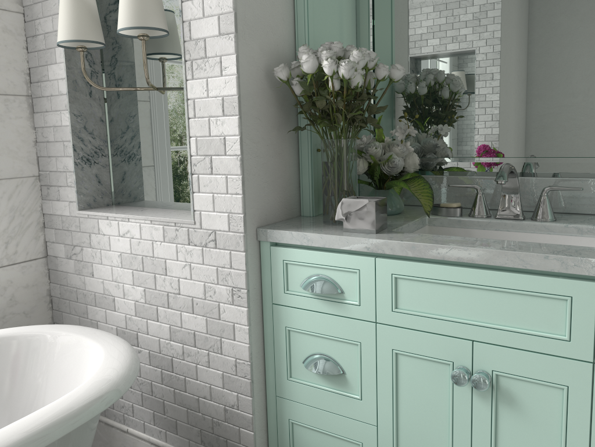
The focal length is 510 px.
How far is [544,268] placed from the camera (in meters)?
1.34

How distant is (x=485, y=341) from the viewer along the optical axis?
4.76 feet

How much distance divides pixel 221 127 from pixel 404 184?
0.69 m

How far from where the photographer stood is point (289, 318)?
1813mm

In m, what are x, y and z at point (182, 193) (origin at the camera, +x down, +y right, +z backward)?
(-0.03, -0.48, -2.17)

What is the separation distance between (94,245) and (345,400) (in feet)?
4.13

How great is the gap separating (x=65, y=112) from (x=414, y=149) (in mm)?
1488

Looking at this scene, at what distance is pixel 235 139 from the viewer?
175 cm

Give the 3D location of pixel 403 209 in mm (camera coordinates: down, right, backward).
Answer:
(30, 423, -2053)

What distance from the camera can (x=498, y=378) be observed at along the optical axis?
1450 millimetres

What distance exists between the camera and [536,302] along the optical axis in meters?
1.37

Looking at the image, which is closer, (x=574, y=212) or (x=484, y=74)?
(x=574, y=212)

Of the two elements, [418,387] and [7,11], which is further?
[7,11]

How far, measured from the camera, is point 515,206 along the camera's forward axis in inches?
72.8

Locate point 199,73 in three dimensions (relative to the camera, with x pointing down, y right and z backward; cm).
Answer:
(-45, -34, -180)

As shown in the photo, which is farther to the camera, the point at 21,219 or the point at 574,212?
the point at 21,219

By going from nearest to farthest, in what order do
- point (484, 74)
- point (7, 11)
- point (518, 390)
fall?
point (518, 390), point (484, 74), point (7, 11)

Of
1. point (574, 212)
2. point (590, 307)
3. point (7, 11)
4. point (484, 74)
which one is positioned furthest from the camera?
point (7, 11)

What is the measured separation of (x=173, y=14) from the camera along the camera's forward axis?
207 cm

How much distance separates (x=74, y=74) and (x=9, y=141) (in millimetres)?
425

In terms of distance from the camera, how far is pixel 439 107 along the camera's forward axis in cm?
215

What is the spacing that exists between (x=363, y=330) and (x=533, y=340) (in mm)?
506

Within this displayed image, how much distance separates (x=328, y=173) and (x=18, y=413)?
56.4 inches
